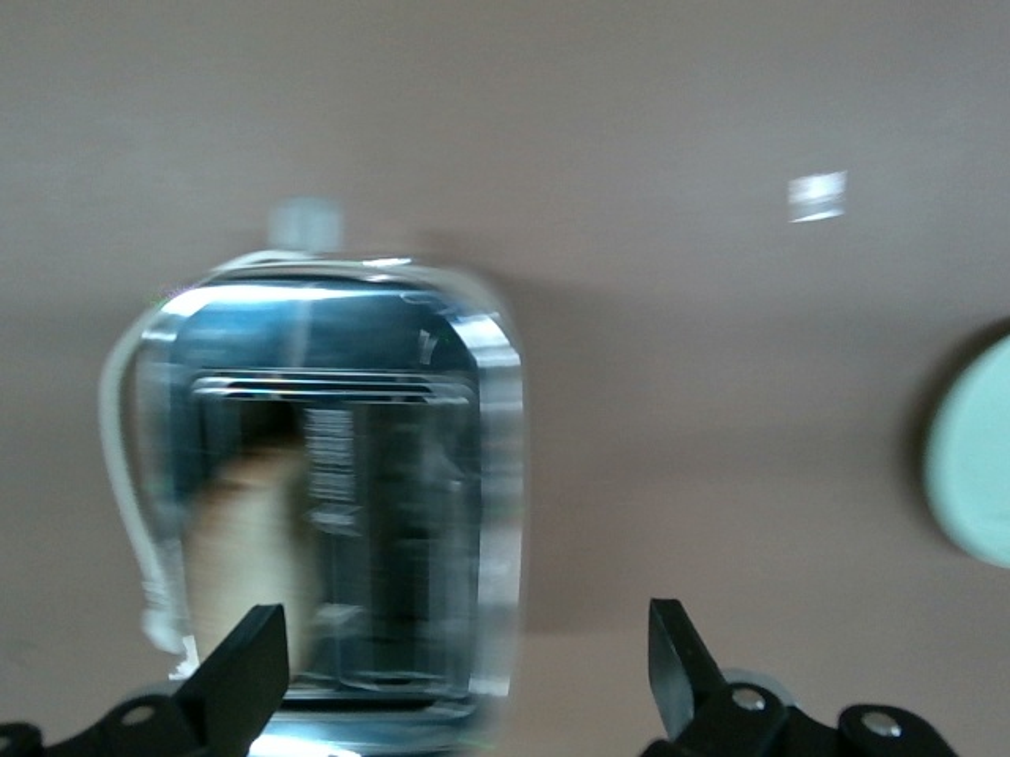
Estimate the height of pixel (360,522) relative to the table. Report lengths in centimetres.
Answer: 17.6 centimetres
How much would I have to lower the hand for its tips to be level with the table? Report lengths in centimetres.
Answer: 28.8 centimetres
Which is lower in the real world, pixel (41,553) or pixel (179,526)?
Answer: pixel (41,553)
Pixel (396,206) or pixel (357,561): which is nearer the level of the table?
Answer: pixel (396,206)
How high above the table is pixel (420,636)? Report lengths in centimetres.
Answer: 17.9 centimetres
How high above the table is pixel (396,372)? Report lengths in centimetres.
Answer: 18.4 centimetres
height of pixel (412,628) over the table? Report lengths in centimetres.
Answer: 17.9 centimetres
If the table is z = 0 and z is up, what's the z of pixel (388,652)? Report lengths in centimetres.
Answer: 17.7 centimetres
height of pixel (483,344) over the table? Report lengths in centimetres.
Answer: 17.6 centimetres
